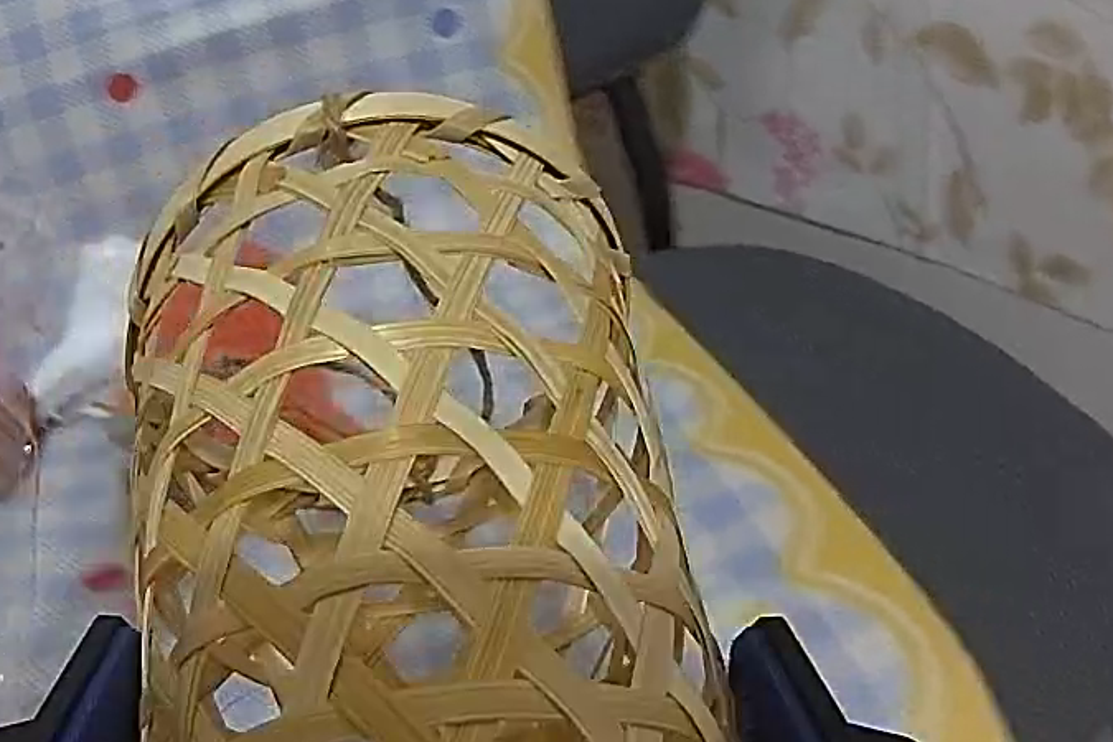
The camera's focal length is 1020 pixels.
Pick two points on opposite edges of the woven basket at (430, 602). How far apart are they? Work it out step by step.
True size: about 6.0 cm
Opposite edges: (146, 671), (679, 542)
Size in pixels = sqrt((679 - 146)^2 + (671 - 542)^2) = 548 px
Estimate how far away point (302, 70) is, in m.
0.480
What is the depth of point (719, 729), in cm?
10.0
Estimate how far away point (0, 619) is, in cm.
31.1
